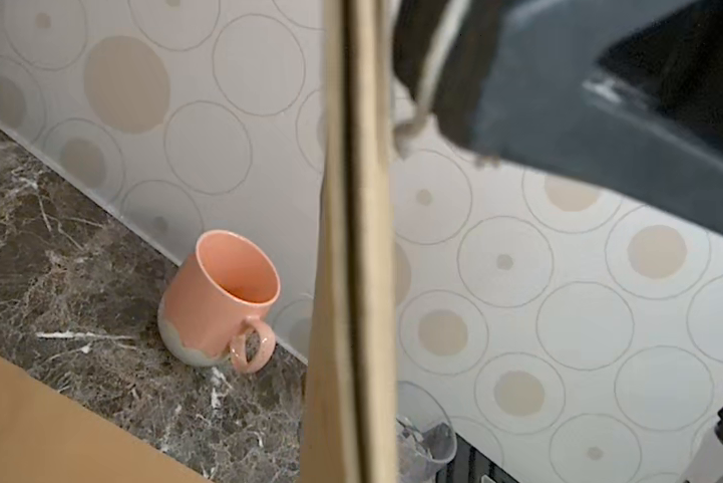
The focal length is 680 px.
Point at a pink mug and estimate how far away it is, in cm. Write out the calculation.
Position in the image: (198, 329)
Endpoints: (165, 292), (272, 307)
Size in the image = √((272 − 165)² + (307 − 292)²) = 108 px
Physical size ≈ 10.3 cm
Distance from the camera = focal length × physical size / size in the image = 680 × 10.3 / 108 = 64.9 cm
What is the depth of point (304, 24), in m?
0.71
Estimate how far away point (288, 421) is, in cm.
66.5
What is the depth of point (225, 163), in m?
0.77
